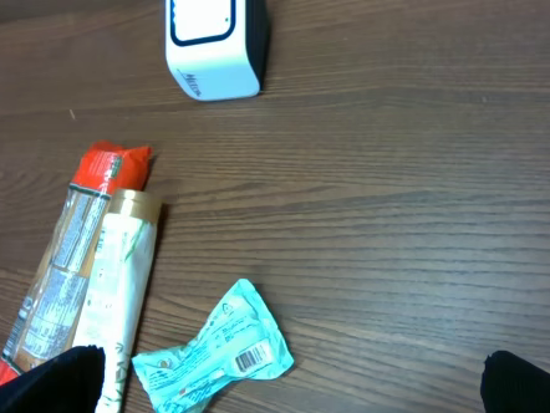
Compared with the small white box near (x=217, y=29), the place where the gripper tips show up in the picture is lower.
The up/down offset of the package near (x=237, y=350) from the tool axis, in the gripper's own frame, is 152 mm down.
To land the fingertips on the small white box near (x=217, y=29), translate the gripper 74 mm left, 80 mm up and 349 mm forward.
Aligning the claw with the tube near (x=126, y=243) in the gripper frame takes 156 mm left and 102 mm down.
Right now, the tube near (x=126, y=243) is 319 mm from the gripper tips.
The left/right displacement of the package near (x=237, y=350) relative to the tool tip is 45 mm left.
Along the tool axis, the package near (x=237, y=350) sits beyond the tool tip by 174 mm.
